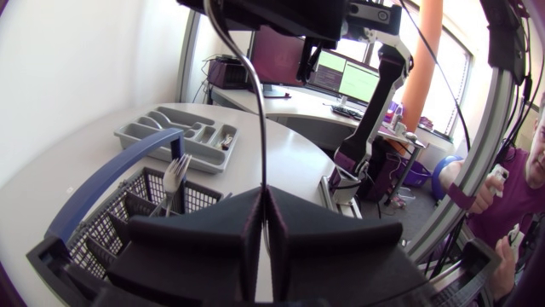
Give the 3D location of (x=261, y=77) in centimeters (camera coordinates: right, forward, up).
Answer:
(-2.5, 132.2, 43.9)

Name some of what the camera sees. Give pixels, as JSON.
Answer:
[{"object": "thin stem", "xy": [263, 129]}]

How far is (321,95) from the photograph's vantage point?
217.2cm

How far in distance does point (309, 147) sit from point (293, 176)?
0.261 metres

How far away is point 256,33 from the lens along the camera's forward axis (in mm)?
1139

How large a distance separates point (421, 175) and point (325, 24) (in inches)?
117.48

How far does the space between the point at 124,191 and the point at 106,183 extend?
0.158 meters

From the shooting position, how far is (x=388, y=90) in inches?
15.06

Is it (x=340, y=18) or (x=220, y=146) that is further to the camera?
(x=220, y=146)

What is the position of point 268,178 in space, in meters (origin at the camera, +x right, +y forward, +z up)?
(0.012, 0.534, -0.111)

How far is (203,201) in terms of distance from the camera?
281mm

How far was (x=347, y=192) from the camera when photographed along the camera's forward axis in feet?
1.402

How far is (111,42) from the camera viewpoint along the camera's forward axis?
21.35 inches

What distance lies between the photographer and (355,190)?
0.432m

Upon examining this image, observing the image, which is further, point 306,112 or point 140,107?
point 306,112

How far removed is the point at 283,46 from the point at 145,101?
1043 millimetres

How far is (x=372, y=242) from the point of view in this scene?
3.8cm

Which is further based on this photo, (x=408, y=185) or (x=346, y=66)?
(x=408, y=185)
